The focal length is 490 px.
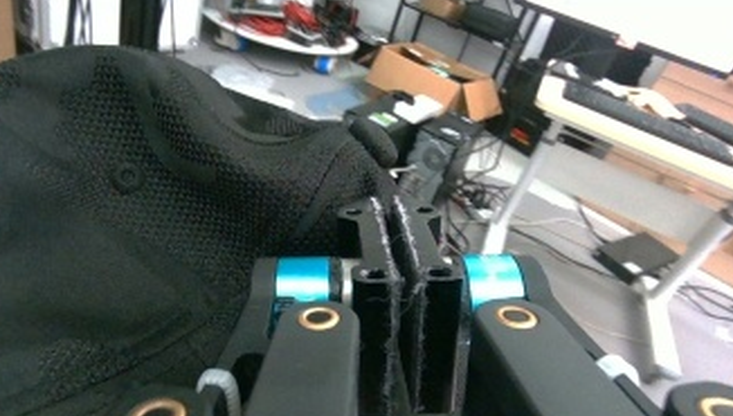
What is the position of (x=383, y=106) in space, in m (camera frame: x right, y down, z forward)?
(0.053, -0.335, 1.634)

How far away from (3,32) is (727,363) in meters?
2.591

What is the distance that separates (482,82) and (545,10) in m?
1.053

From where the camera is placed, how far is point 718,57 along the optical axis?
4.321ft

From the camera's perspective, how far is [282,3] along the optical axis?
273.4 cm

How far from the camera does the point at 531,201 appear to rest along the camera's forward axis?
7.205ft

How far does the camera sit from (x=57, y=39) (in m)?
1.584

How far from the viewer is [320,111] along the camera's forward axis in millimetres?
2344

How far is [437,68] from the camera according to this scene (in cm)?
256.1

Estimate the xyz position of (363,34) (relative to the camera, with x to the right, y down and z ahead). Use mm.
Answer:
(-25, -1071, 3038)

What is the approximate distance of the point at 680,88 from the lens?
1.945 metres

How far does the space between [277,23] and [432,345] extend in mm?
2882

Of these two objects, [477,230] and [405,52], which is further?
[405,52]

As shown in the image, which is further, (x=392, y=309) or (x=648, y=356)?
(x=648, y=356)

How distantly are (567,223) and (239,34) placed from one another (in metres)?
1.885

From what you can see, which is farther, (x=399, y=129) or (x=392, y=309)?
(x=399, y=129)

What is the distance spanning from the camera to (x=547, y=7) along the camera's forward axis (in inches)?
57.12
